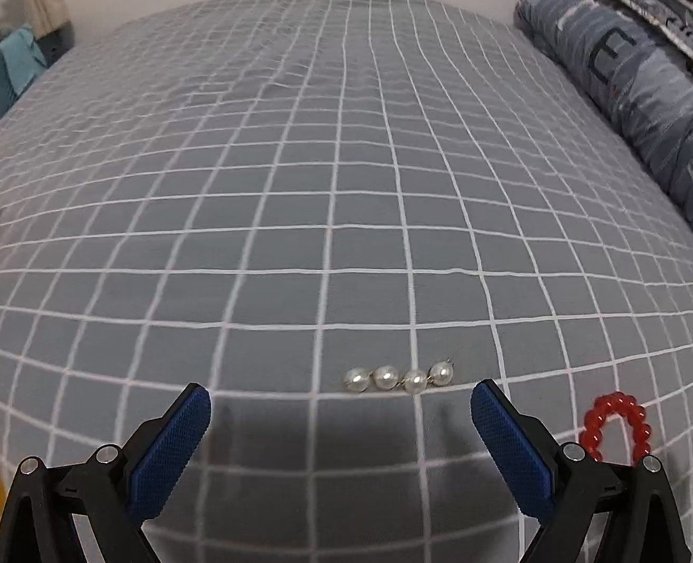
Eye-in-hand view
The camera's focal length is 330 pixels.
Q: Camera distance of the surface at column 253, row 377, in cm? Tell me briefly.
A: Depth: 14.9 cm.
Q: Camera distance of the surface at column 407, row 70, in cm? Tell me briefly.
A: Depth: 42.8 cm.
Q: Camera distance of the surface at column 319, row 384, in cm? Tell me briefly.
A: Depth: 14.9 cm.
Q: Camera distance of the surface at column 272, row 79, in cm? Tell me briefly.
A: Depth: 37.2 cm.
Q: Camera distance of the surface at column 124, row 325, in cm? Tell me briefly.
A: Depth: 15.7 cm.
